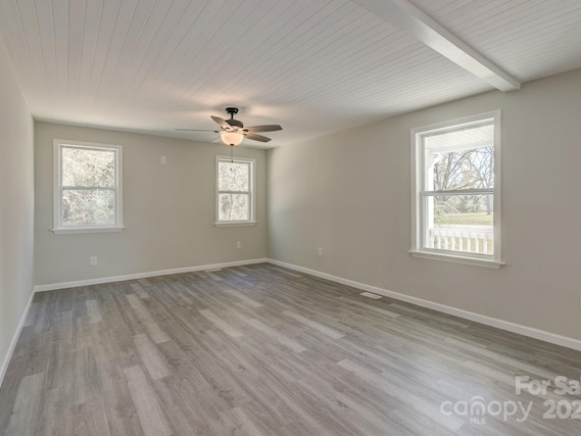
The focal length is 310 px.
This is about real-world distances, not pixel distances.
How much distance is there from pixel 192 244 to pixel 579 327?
5.37 m

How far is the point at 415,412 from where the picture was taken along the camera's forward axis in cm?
187

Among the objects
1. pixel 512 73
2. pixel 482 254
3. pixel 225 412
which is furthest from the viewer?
pixel 482 254

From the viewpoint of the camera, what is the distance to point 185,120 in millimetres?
4425

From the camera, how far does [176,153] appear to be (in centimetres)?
554

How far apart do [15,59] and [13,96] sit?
0.41 metres

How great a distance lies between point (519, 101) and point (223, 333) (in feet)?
12.0

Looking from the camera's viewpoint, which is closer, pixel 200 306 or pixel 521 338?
pixel 521 338

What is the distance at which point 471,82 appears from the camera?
2972mm

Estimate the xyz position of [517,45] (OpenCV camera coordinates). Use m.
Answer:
(1.69, -1.28, 2.28)

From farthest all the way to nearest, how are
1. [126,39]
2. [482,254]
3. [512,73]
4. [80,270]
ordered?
[80,270]
[482,254]
[512,73]
[126,39]

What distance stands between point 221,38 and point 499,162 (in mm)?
2846

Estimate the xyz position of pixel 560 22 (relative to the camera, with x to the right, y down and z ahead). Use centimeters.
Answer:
(176, -127, 200)

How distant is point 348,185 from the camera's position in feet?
15.7

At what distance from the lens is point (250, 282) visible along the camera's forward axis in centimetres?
502

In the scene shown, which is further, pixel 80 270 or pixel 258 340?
pixel 80 270

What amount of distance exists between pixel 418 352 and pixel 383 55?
2485 millimetres

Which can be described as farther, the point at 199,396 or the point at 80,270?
the point at 80,270

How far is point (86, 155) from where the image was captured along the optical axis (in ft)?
15.9

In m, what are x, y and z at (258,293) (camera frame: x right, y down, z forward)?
(-0.45, 1.08, 4.41)

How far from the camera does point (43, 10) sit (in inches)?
76.9

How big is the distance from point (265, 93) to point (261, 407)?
289cm

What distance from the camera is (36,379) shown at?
88.8 inches
